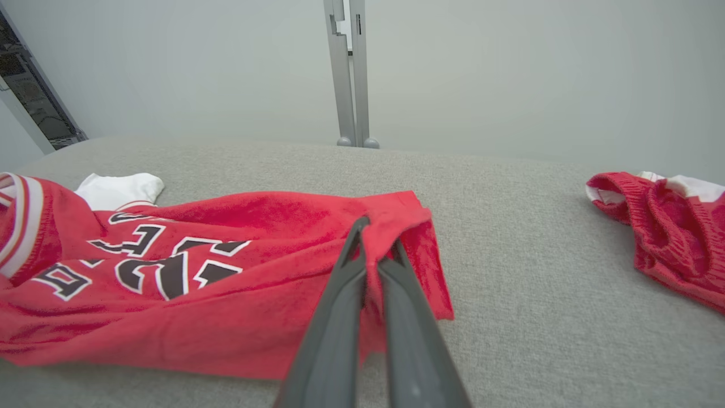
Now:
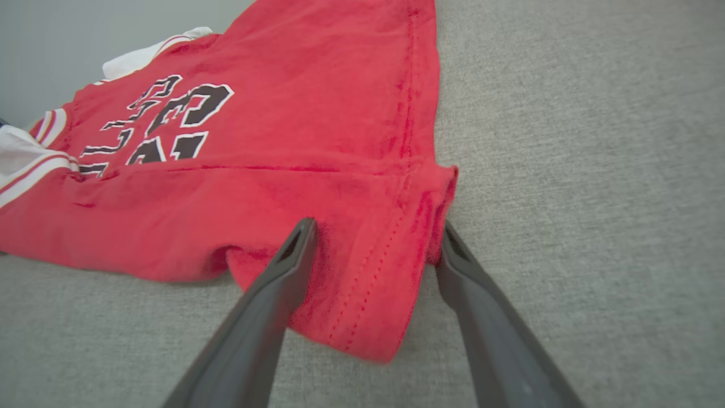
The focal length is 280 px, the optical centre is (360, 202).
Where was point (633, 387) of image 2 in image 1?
out of view
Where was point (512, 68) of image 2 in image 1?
[557, 366]
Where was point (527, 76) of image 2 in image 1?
[569, 384]
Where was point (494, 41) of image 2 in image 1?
[544, 319]
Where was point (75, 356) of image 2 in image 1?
out of view
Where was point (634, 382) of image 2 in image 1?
out of view
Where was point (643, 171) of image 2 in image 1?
out of view
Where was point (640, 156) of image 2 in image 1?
out of view
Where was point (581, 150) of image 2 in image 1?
out of view
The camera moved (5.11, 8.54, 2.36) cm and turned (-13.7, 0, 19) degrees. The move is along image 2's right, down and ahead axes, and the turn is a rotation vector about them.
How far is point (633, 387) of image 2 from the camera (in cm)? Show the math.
Match in image 1: out of view, so can't triangulate
Estimated depth: about 7.5 cm
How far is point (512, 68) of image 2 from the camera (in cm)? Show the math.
Match in image 1: (557, 366)
Lens distortion: small
With the camera's turn undone = (557, 366) rotated by (13.7, 0, -19) degrees = (571, 222)
Shift in y = 222 - 68 = 154 px
Pixels from centre = 222 - 202 = 20 px
Depth = (focal length * move down - pixels from centre * move ahead) / shift = (280 * 8.54 - 20 * 2.36) / 154 = (2391.2 - 47.2) / 154 = 2344 / 154 = 15.2 cm
